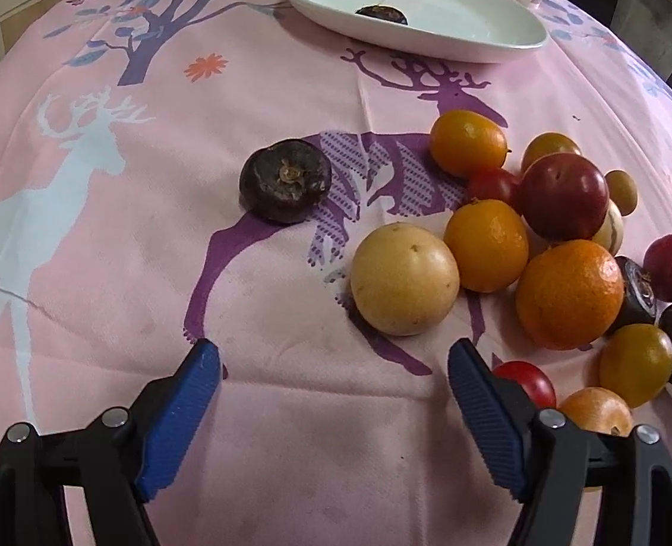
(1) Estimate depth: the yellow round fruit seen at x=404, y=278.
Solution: 11.6 centimeters
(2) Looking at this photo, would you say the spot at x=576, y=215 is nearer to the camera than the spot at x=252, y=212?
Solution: Yep
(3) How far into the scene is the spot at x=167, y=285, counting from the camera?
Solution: 14.1 centimeters
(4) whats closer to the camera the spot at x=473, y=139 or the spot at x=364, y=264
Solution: The spot at x=364, y=264
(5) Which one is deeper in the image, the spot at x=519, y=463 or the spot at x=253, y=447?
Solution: The spot at x=253, y=447
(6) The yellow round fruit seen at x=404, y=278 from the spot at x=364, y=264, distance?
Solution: 1.5 centimeters
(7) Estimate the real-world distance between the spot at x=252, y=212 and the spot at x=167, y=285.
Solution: 5.1 centimeters
